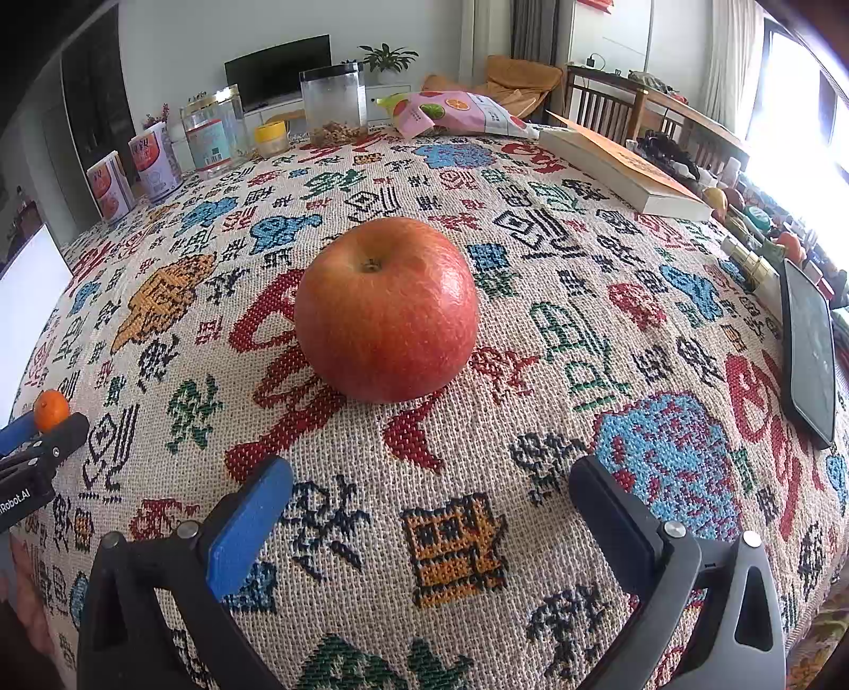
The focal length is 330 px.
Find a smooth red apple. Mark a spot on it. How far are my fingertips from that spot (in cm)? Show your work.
Where the fingertips would meet: at (431, 455), depth ≈ 12.9 cm
Smooth red apple: at (387, 298), depth ≈ 9.1 cm
Ahead = object depth - fingertip depth = 9.1 - 12.9 = -3.8 cm
Right of the fingertips ≈ -1.3 cm
Down from the fingertips ≈ -5.6 cm
Distance = √(ahead² + right² + down²) = √((-3.8)² + (-1.3)² + (-5.6)²) = 6.9 cm
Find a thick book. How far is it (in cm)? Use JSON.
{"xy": [647, 188], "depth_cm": 22.3}
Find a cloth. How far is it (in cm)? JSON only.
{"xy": [429, 518], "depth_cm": 10.0}
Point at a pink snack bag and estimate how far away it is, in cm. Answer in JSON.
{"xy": [458, 111], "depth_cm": 31.6}
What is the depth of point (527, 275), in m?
0.169
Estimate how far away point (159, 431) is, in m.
0.114
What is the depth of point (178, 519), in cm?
9.2
